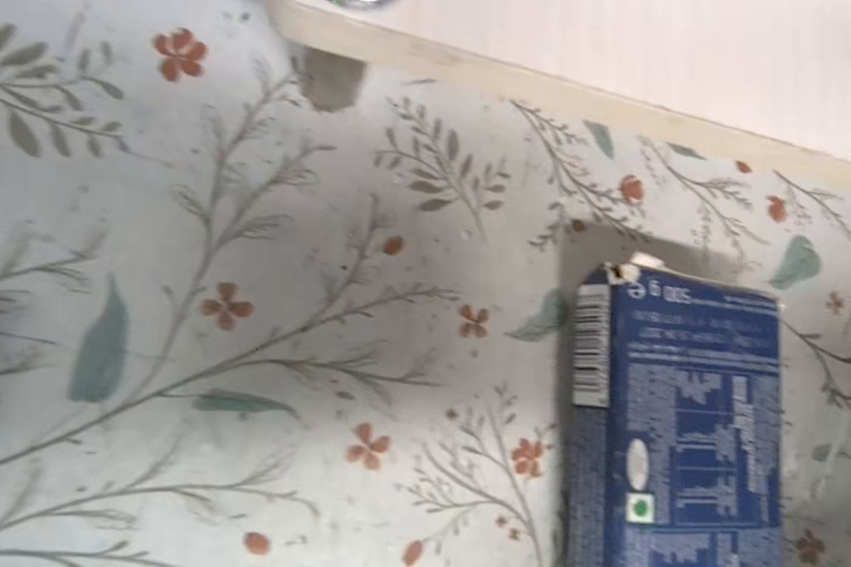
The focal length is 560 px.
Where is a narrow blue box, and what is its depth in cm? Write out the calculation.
Pixel: (678, 339)
Opposite edges: (569, 519), (780, 523)
Size in pixels = √((780 − 569)² + (523 − 519)²) = 211 px
Actual size ≈ 7.2 cm
Depth = focal length × actual size ÷ size in pixels = 560 × 7.2 ÷ 211 = 19.1 cm
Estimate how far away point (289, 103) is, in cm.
19.2
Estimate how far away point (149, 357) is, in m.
0.168
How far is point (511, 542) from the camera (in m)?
0.195
